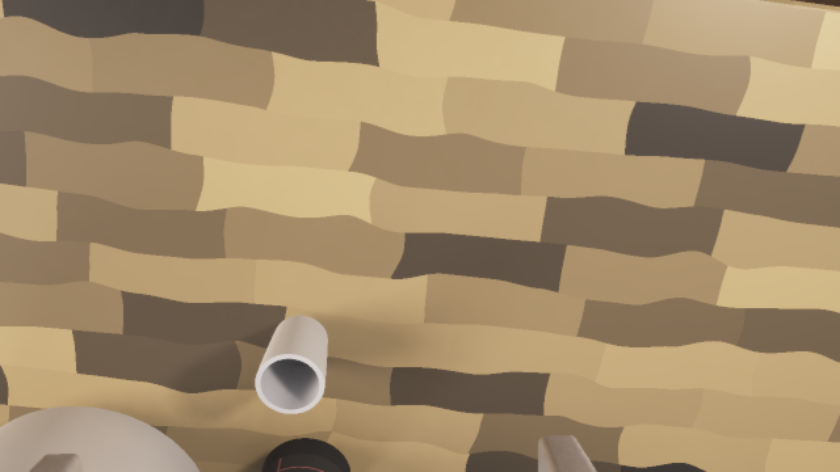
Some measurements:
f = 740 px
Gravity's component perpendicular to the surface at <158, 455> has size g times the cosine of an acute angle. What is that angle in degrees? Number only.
84

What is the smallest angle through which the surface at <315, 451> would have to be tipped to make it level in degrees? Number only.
89

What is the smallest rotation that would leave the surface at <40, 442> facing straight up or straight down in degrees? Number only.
86

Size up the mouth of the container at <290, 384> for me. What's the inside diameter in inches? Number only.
1

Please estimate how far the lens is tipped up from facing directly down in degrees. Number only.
20

